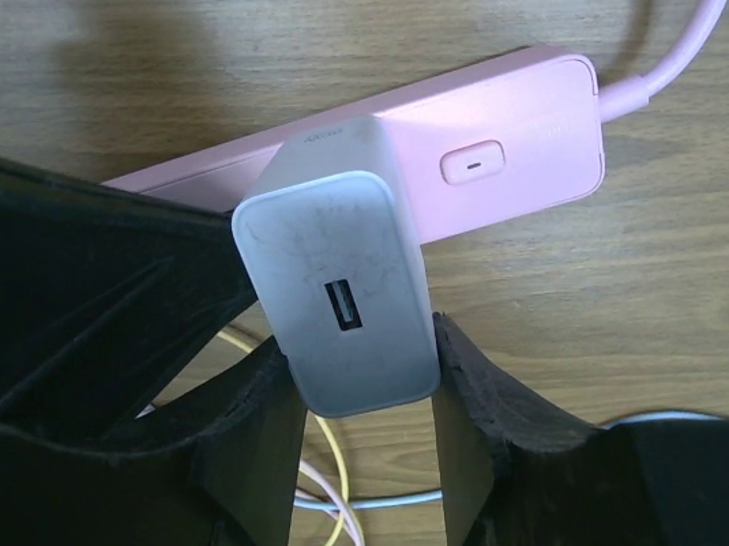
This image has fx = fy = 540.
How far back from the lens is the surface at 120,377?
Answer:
Looks like 129 millimeters.
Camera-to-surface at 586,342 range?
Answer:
About 211 millimeters from the camera.
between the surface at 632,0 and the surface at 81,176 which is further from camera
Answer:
The surface at 81,176 lies farther out.
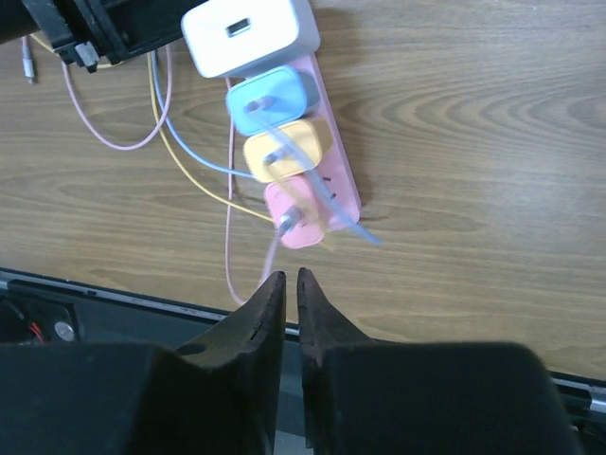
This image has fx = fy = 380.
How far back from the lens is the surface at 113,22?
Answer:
Looks like 174 millimeters.
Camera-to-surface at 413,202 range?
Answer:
About 265 millimeters from the camera.
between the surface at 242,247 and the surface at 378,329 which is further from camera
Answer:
The surface at 242,247 lies farther out.
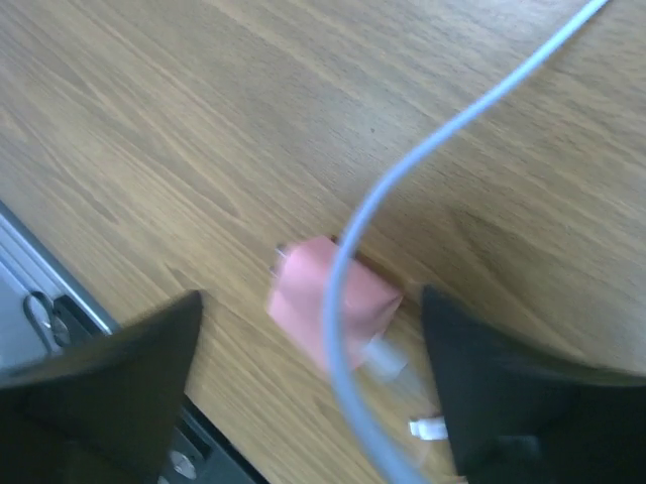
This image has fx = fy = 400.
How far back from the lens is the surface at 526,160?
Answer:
Looks like 117 millimeters.
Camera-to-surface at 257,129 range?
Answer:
About 168 millimeters from the camera.
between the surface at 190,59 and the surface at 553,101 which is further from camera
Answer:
The surface at 190,59 lies farther out.
